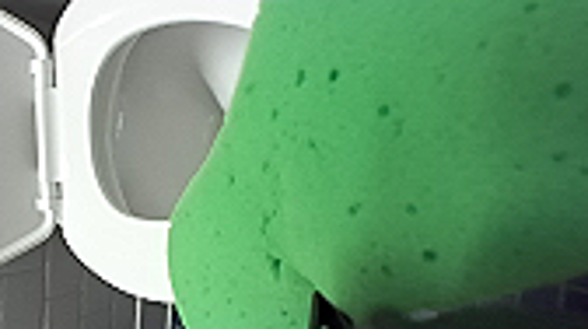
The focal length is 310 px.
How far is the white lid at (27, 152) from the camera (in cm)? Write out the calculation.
Actual size ≈ 28.8 cm
Endpoints: (27, 250), (28, 29)
Size in the image = √((28 − 27)² + (250 − 29)²) = 221 px
Distance from the camera = focal length × actual size ÷ size in the image = 310 × 28.8 ÷ 221 = 40.4 cm
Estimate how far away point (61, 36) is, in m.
0.387
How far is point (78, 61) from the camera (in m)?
0.382
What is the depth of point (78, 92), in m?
0.388
